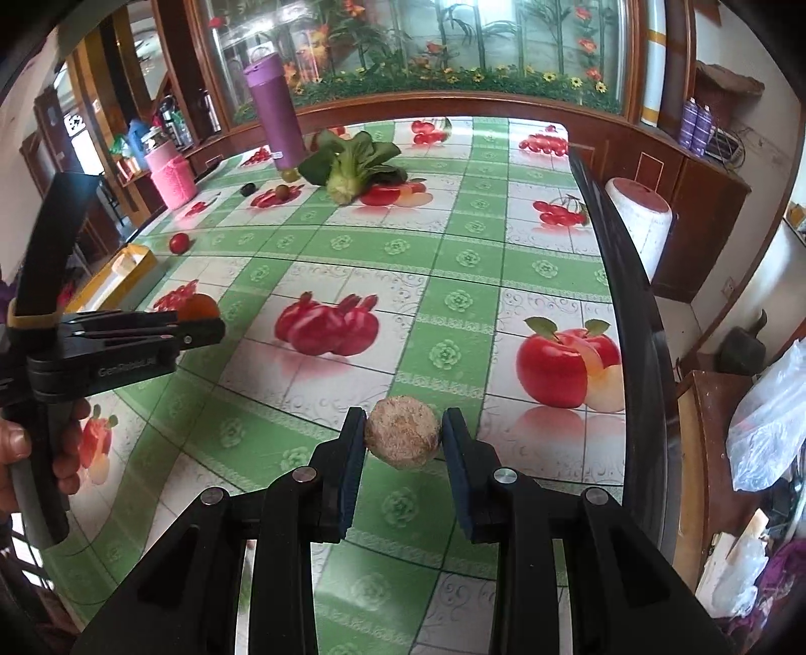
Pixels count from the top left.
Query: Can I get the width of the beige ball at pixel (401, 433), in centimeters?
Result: The beige ball at pixel (401, 433): about 2.9 centimeters.
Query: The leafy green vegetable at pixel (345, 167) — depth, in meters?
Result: The depth is 0.326 meters.
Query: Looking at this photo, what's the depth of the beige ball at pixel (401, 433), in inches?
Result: Depth: 4.4 inches.
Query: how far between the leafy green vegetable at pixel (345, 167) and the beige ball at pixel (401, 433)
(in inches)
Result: Estimated: 12.9 inches.
